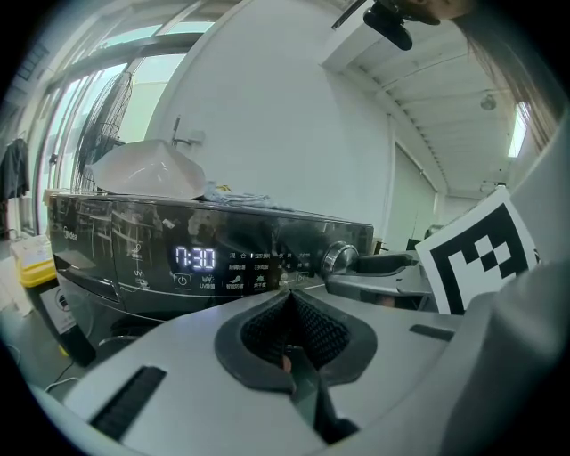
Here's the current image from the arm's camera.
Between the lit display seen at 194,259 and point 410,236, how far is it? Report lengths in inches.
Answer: 139.1in
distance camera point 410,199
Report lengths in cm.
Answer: 204.6cm
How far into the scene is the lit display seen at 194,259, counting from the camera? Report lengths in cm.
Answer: 11.1cm
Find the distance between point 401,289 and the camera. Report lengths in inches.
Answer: 3.0in
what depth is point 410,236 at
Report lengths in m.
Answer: 2.320m
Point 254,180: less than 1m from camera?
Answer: yes
